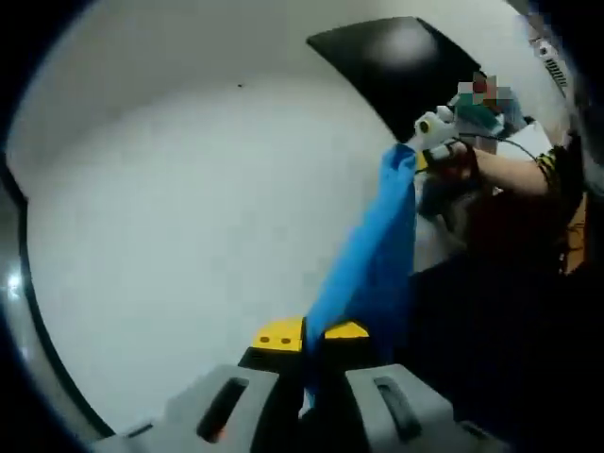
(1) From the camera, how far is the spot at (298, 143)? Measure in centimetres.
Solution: 104.6 cm.
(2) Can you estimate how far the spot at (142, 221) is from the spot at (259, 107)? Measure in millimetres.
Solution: 984 mm.
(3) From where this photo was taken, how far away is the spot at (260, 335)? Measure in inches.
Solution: 3.4 in.
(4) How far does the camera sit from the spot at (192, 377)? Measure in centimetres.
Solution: 38.4 cm.
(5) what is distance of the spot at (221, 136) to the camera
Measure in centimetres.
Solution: 85.5 cm.
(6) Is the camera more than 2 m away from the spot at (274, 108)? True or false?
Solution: False.
